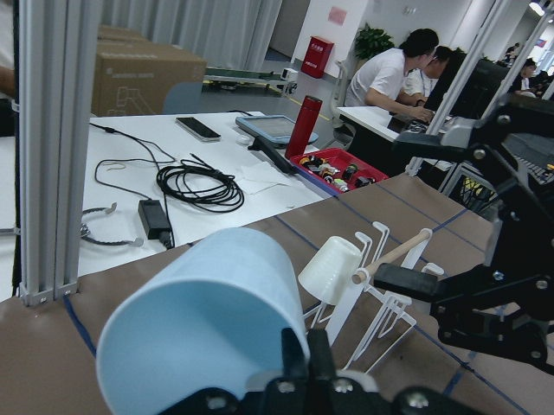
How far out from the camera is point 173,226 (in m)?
0.891

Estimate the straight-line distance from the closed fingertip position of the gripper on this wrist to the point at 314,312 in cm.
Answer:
53.9

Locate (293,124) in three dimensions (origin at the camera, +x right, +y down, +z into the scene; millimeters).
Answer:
(56, -343, 1614)

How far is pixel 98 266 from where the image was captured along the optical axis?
2.372 ft

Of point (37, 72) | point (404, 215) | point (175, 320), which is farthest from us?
point (404, 215)

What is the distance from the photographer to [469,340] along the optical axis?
0.247 meters

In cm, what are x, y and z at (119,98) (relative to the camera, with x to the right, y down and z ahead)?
(-108.9, -75.5, 274.6)

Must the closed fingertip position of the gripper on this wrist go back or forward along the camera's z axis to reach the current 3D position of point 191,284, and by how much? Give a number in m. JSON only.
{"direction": "forward", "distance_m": 0.034}

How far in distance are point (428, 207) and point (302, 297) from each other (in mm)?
682

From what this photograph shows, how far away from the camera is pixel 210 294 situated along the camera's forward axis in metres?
0.200

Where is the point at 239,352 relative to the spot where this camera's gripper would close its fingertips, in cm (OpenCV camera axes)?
(-3.1, 0.9, 2.5)

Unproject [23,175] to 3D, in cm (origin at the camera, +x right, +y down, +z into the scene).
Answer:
(-27.5, -3.6, 43.1)

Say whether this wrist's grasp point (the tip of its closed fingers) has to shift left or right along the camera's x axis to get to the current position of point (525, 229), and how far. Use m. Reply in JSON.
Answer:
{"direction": "right", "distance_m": 0.114}

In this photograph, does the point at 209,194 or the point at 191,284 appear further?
the point at 209,194

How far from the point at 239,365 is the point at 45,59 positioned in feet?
1.155

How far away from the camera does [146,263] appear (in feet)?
2.162

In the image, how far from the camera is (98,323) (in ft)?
1.768

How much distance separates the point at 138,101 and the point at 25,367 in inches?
105.70

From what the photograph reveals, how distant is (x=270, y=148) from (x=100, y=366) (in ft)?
4.043

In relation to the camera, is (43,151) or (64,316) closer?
(43,151)

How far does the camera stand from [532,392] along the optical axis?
0.683 m

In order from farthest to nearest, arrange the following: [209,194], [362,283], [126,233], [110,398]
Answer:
[209,194] → [126,233] → [362,283] → [110,398]

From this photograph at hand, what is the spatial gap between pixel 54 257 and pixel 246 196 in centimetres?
62.9

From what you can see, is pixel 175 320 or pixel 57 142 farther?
pixel 57 142

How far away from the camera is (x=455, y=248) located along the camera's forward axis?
105.2 cm

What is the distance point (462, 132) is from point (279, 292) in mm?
130

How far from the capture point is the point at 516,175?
0.202m
